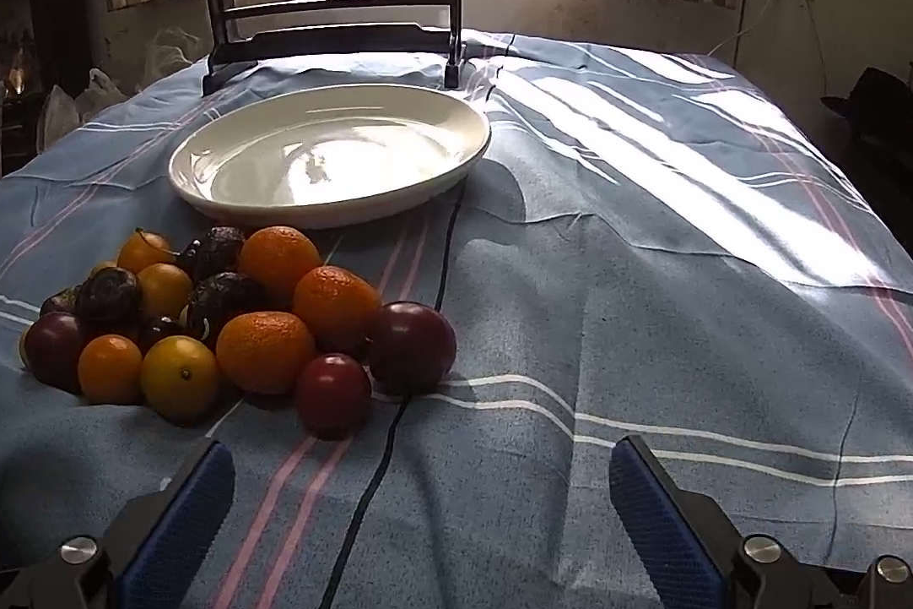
<question>Is the red fruit at pixel [333, 395] narrow enough for the fingers, given they open to 1.6 inches?</question>
<answer>Yes</answer>
<question>The direction from the red fruit at pixel [333, 395] to the wide white ceramic plate at pixel [337, 154] in the image: down or up?</question>
<answer>up</answer>
<question>Vertically in the image, from the red fruit at pixel [333, 395] to the dark wrinkled fruit at pixel [220, 296]: up or down?</question>
<answer>up</answer>
<question>If a person carried the red fruit at pixel [333, 395] to the wide white ceramic plate at pixel [337, 154], would they be moving it farther from the camera or closer to the camera?</question>
<answer>farther</answer>
